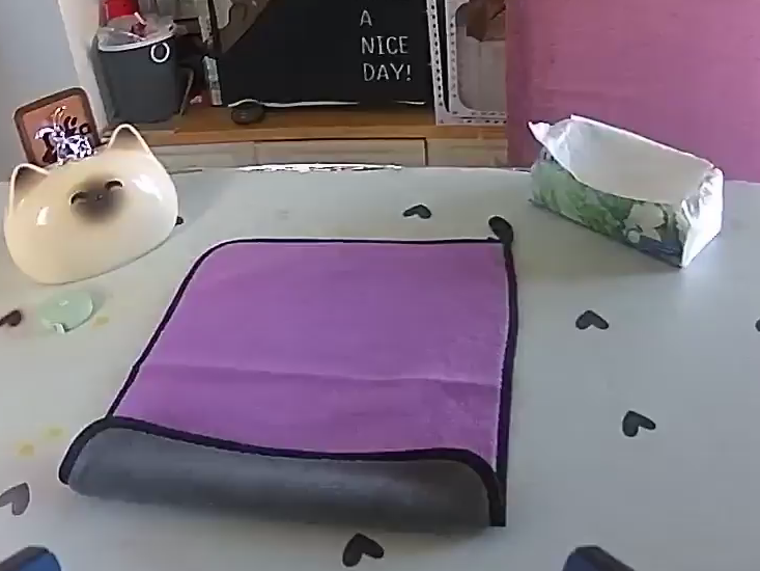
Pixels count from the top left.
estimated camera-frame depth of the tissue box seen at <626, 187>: 61.7 cm
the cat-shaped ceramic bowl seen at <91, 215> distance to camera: 68.7 cm
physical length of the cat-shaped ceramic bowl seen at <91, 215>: 17.3 cm
